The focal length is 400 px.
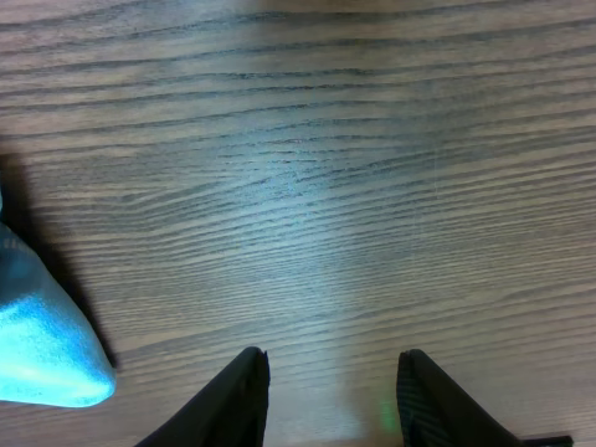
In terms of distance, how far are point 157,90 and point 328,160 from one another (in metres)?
0.065

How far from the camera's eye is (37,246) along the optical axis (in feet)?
0.616

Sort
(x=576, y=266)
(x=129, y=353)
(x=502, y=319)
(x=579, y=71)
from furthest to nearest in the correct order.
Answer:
(x=129, y=353) → (x=502, y=319) → (x=576, y=266) → (x=579, y=71)

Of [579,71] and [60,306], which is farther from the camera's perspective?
[60,306]

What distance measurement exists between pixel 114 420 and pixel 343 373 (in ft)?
0.557

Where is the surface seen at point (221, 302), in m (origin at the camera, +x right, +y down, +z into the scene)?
(-0.039, 0.040, 0.211)

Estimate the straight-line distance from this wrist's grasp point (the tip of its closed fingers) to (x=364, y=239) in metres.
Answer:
0.093

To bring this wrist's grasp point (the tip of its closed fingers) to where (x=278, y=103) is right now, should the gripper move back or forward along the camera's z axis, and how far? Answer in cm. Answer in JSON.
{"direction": "forward", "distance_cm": 4.7}

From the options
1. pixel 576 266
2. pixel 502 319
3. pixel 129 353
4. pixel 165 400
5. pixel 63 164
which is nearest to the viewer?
pixel 63 164

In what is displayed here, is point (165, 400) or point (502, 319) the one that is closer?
point (502, 319)

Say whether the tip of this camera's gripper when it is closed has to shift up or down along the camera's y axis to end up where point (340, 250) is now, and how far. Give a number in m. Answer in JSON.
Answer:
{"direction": "up", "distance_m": 0.022}

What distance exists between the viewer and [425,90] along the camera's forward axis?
0.447ft

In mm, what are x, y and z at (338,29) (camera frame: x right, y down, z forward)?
(13, -61, 125)

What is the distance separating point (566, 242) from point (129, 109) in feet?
0.641

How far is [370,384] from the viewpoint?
0.865ft

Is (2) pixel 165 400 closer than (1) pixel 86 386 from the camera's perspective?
No

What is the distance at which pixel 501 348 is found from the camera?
0.236 metres

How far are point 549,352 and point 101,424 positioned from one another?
1.018ft

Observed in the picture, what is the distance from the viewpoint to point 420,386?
72 millimetres

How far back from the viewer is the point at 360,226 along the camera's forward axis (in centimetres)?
17.7

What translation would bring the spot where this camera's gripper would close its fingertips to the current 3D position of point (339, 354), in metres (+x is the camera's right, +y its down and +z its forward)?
(0.018, 0.044, 0.147)

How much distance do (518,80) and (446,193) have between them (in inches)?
1.99

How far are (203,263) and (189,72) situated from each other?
0.090m

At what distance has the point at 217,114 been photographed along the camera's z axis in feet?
0.475

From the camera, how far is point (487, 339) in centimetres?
23.1

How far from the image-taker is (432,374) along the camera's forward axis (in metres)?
0.075

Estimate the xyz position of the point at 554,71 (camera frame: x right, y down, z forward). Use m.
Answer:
(0.088, -0.052, 0.130)
